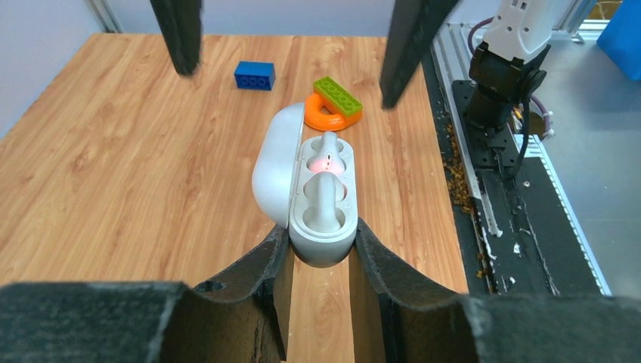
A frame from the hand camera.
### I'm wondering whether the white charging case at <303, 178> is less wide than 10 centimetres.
yes

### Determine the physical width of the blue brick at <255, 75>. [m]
0.046

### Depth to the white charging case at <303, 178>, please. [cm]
12.3

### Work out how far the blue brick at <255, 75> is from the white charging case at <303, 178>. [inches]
19.6

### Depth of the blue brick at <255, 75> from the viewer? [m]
0.569

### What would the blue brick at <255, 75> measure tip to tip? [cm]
7.0

